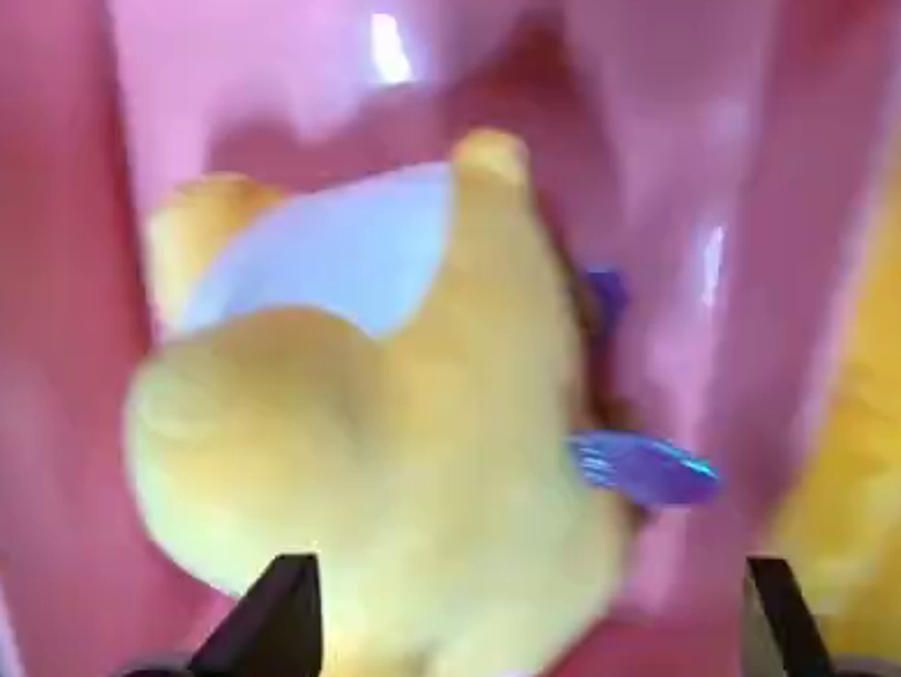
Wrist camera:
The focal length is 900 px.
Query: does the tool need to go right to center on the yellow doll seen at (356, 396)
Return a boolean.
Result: false
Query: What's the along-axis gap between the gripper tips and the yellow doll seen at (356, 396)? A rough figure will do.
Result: That'd be 6 centimetres.
